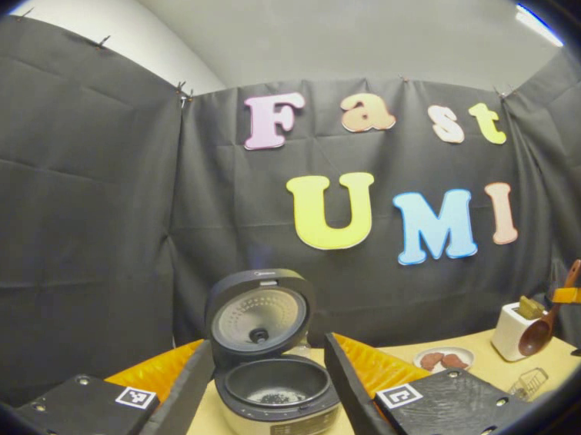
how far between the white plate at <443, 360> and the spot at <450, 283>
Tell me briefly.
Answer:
It comes to 0.398 meters.
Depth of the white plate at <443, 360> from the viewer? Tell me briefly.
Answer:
It's 0.522 meters away.
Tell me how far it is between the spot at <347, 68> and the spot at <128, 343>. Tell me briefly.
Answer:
About 3.524 meters apart.
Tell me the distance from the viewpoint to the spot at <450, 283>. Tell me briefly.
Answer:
The spot at <450, 283> sits about 0.824 meters away.
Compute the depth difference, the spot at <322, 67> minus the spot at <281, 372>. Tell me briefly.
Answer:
Roughly 2.113 meters farther from the camera.
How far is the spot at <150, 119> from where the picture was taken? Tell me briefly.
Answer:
Roughly 0.967 meters from the viewpoint.
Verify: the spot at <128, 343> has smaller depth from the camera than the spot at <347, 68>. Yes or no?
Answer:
yes
